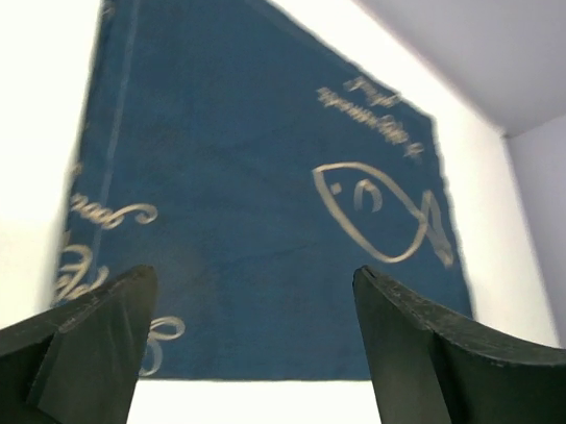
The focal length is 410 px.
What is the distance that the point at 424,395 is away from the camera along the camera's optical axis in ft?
0.275

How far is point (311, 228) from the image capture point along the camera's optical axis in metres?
0.350

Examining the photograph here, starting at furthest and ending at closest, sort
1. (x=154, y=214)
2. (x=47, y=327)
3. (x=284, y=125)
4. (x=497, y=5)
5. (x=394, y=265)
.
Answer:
(x=497, y=5) > (x=394, y=265) > (x=284, y=125) > (x=154, y=214) > (x=47, y=327)

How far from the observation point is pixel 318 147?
39.8 cm

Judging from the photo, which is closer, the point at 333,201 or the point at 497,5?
the point at 333,201

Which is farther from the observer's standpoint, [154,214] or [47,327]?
[154,214]

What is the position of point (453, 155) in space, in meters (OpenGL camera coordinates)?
(0.262, 0.086, -0.636)

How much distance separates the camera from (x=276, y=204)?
1.086 ft

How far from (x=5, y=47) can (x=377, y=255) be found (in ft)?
1.102

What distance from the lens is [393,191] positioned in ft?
1.539

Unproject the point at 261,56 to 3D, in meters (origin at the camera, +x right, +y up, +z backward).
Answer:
(-0.021, 0.145, -0.386)

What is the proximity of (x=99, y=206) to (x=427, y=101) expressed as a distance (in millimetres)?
554

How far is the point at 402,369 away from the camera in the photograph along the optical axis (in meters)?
0.097

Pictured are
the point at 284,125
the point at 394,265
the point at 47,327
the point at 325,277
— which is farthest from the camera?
the point at 394,265

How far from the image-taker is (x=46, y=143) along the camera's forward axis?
8.86 inches

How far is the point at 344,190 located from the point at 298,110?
88 millimetres

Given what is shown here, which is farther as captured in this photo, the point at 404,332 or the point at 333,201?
the point at 333,201

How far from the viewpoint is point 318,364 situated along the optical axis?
0.304 meters

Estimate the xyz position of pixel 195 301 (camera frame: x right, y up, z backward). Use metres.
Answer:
(-0.055, -0.056, -0.252)

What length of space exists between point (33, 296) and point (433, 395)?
0.191 m

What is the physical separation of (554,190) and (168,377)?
85.1 centimetres

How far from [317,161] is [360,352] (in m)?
0.175

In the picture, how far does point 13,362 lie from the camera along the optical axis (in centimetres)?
6.6
